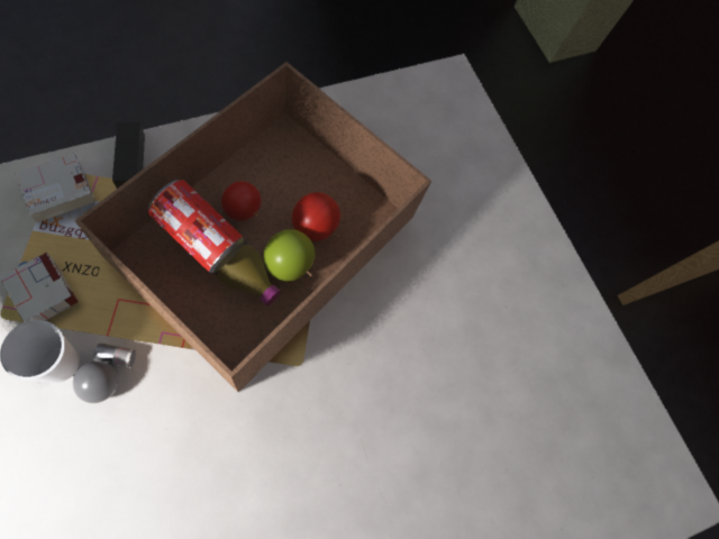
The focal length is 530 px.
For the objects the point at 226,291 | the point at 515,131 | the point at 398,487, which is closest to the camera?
the point at 398,487

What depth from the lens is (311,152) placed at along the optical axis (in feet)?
3.009

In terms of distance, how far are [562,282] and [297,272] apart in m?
0.443

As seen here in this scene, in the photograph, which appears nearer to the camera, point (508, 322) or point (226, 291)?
point (226, 291)

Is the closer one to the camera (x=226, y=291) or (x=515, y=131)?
(x=226, y=291)

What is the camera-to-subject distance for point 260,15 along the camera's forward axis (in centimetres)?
204.4

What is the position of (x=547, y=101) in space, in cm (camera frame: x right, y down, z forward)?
(71.9, -64.4, 208.3)

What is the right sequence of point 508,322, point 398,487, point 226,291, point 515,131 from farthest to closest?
point 515,131
point 508,322
point 226,291
point 398,487

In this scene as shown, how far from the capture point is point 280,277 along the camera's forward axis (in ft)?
2.568

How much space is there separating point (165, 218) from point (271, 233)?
198 millimetres

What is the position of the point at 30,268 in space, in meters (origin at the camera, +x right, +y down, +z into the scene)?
(-0.476, -0.001, 0.746)

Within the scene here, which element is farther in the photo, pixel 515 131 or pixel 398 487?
pixel 515 131

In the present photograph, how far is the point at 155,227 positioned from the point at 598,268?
1516 millimetres

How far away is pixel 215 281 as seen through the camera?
2.648ft

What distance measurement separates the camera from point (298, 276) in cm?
78.6

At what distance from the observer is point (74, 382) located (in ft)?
2.239

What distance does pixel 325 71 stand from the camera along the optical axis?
6.521ft

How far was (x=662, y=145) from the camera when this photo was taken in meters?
2.081

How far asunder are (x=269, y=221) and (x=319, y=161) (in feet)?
0.476

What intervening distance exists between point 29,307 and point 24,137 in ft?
4.192

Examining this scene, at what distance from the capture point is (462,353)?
2.715ft

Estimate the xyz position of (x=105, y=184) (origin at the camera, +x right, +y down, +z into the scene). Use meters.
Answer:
(-0.413, -0.137, 0.842)

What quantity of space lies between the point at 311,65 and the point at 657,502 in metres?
1.737
